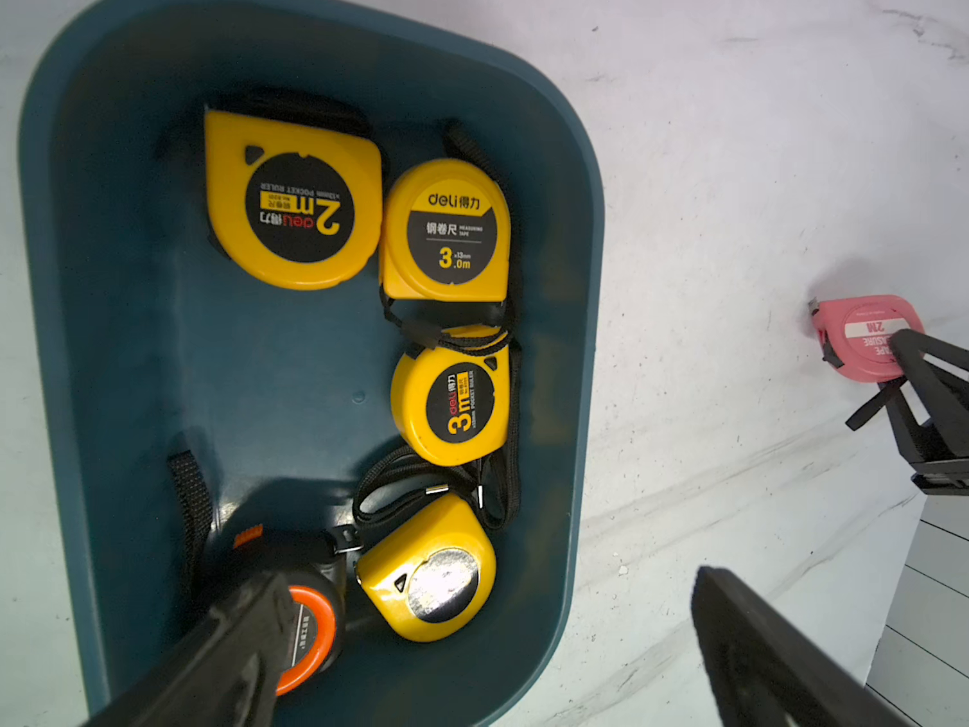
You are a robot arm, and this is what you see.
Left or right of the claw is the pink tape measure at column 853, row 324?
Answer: My answer: right.
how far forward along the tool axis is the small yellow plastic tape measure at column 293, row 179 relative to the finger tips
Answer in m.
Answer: The small yellow plastic tape measure at column 293, row 179 is 0.096 metres ahead.
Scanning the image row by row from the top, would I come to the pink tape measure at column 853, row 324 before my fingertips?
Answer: Yes.
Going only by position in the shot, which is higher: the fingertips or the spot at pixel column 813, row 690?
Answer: The fingertips are higher in the shot.
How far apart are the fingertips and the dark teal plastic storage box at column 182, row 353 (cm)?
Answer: approx 14.2 centimetres
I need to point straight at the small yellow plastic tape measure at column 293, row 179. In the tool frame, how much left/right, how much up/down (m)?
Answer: The sideways and vertical offset from the gripper's axis to the small yellow plastic tape measure at column 293, row 179 is 0.063 metres left and 0.068 metres up.
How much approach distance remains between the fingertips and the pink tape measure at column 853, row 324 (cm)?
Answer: The pink tape measure at column 853, row 324: 19.9 centimetres.
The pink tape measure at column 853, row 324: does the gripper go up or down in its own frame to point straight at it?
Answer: In the end effector's frame, the vertical direction toward the pink tape measure at column 853, row 324 is down.
